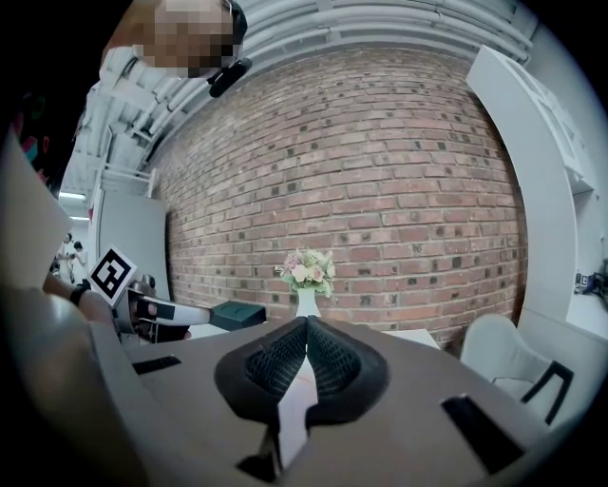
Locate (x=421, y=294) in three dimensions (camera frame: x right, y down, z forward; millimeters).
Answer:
(426, 187, 433)

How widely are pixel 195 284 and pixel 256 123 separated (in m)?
1.10

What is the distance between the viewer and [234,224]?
27.21 inches

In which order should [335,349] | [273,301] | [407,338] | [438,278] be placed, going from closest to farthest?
1. [335,349]
2. [407,338]
3. [438,278]
4. [273,301]

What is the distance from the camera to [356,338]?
0.07 meters

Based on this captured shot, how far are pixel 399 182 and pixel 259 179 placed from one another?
61.6 cm

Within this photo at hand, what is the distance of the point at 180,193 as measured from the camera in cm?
89.8

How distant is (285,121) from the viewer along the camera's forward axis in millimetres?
616

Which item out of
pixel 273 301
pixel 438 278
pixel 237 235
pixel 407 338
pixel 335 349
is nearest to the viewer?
pixel 335 349

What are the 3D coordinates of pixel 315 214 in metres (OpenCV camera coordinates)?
(0.036, -0.117, 0.560)

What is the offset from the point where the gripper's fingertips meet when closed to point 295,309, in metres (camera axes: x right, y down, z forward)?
(-0.039, 0.227, 0.473)

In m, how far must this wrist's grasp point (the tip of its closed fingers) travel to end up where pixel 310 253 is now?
0.31

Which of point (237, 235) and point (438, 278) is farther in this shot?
point (237, 235)

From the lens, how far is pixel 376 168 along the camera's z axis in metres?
0.49

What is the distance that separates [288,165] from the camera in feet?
1.98

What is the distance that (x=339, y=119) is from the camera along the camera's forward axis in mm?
532

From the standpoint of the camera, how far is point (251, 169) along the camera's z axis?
2.190 feet

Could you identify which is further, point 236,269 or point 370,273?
point 236,269

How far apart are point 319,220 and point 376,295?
0.36 metres

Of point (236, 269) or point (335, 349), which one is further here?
point (236, 269)

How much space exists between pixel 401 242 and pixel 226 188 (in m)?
0.89

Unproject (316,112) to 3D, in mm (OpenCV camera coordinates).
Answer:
(50, -655, 566)

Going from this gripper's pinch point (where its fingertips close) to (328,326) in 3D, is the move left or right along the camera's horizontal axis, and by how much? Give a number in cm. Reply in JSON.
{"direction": "right", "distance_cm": 2.2}

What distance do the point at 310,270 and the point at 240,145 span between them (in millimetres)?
832

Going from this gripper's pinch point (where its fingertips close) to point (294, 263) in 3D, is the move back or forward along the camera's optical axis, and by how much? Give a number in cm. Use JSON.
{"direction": "forward", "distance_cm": 29.4}

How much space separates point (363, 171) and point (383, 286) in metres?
0.45

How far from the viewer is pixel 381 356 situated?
0.05 meters
